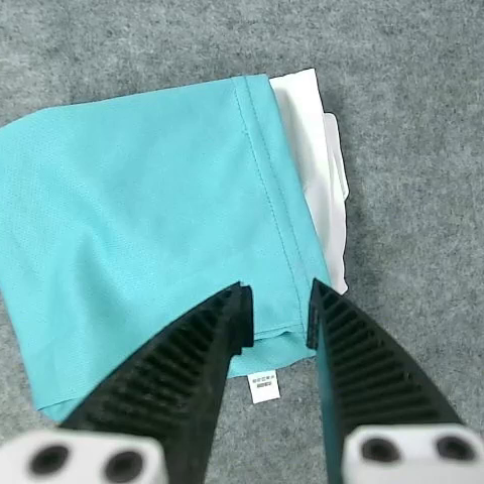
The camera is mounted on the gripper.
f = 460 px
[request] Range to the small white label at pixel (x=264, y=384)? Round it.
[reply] Around 0.22 m.
